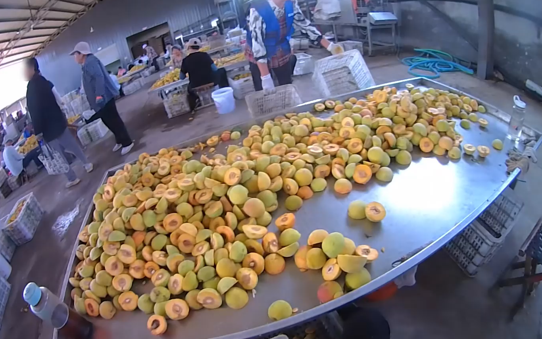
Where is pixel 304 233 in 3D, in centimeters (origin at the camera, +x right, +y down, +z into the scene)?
(9.8, 18.6, 69.3)

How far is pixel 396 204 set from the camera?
0.72 metres

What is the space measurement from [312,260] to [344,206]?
255mm

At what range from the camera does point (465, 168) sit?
756mm

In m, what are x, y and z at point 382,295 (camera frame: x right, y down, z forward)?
(0.404, 0.457, 0.730)

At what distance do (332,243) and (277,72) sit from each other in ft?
5.70

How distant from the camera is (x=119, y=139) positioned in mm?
2654

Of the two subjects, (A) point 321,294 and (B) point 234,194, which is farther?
(B) point 234,194

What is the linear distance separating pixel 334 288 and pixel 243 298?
22.3cm

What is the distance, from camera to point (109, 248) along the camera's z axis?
0.65 metres

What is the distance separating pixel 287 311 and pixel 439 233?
0.48 metres

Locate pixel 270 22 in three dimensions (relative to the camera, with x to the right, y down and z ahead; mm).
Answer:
(-5, -997, 1440)

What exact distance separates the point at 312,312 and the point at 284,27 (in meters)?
1.68

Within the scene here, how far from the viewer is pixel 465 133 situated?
35.01 inches

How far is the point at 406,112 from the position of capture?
96.2 centimetres

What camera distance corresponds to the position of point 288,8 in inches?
55.81

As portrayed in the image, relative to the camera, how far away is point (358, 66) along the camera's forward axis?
5.435ft

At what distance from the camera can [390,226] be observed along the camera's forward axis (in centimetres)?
65.3

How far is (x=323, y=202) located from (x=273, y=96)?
1108 mm
